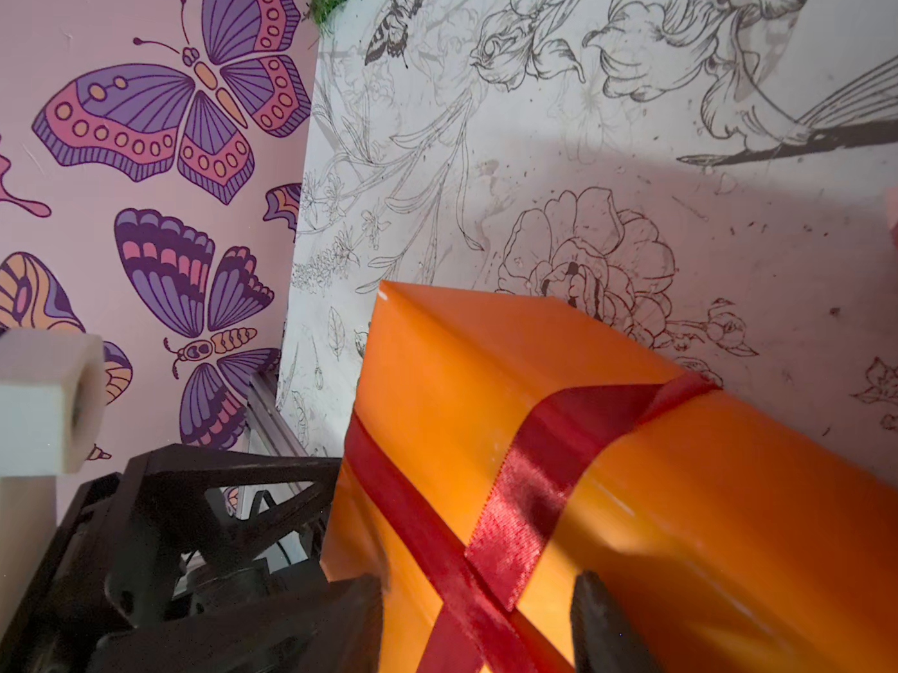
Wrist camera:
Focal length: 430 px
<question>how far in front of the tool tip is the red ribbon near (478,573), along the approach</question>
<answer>About 21 mm, forward only.</answer>
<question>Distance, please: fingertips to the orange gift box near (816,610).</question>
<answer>That's about 62 mm.</answer>
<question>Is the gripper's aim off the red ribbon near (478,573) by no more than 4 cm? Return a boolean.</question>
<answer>true</answer>
